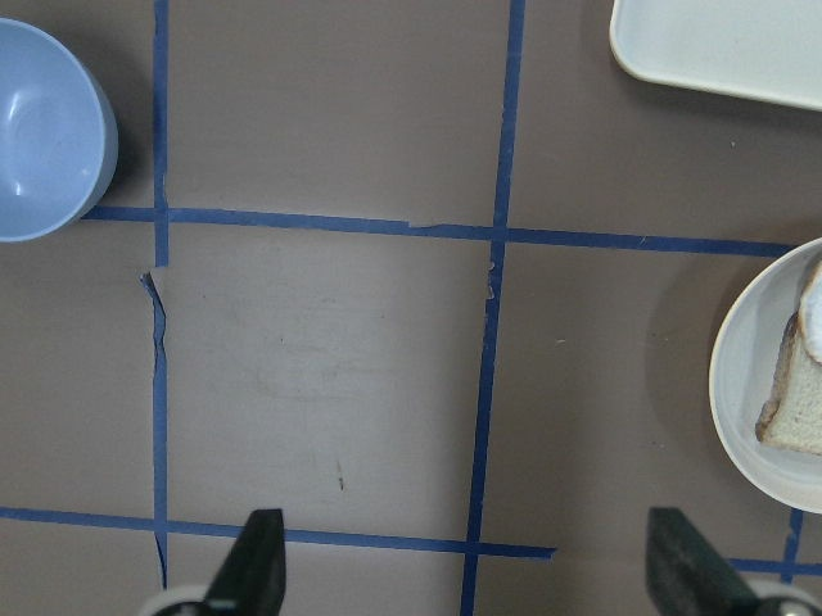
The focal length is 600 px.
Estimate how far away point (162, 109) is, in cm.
41.3
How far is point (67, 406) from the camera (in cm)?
44.6
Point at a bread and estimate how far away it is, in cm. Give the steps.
Location: (789, 424)
Edges: (788, 320), (788, 448)
Size in the image = 448 - 320 = 128 px
True size ~ 9.0 cm
Distance = focal length * true size / size in the image = 600 * 9.0 / 128 = 42.2 cm
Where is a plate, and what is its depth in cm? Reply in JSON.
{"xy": [746, 347], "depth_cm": 42.0}
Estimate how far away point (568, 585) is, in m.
0.458
